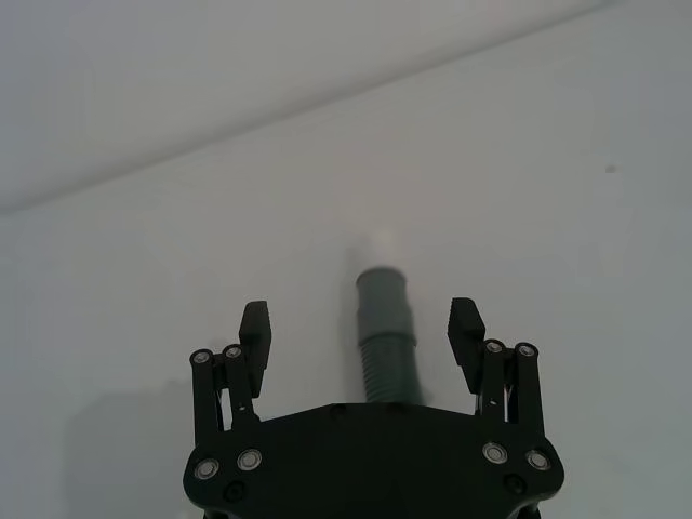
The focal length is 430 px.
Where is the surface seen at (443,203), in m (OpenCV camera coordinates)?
(0.064, -0.033, 0.286)

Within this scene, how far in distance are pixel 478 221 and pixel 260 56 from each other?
0.766ft

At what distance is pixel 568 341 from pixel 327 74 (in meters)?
0.307

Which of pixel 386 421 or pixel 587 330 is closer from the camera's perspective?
pixel 386 421

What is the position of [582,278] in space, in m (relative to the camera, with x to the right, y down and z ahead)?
(0.133, 0.014, 0.240)

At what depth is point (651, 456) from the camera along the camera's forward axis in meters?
0.187

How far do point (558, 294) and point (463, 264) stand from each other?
5.5 centimetres

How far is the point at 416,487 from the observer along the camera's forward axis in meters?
0.094

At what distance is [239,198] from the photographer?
314 mm

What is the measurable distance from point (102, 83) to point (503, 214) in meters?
0.306

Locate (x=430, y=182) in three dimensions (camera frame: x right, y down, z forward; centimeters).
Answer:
(5.8, -5.0, 30.0)

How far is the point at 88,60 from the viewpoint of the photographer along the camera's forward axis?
0.303 metres

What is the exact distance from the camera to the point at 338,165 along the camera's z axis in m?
0.322

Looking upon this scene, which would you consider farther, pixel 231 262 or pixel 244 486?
pixel 231 262

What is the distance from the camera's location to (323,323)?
0.820ft

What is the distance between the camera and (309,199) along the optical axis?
30.4 cm

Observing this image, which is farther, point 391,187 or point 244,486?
point 391,187

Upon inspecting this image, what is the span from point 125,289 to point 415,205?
0.201 metres

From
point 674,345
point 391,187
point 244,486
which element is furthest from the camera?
point 391,187

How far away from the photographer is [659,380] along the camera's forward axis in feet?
0.673

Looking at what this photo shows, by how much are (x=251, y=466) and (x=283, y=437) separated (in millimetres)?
11

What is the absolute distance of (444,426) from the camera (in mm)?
109

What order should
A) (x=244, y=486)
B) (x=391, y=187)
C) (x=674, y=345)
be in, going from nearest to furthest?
(x=244, y=486)
(x=674, y=345)
(x=391, y=187)
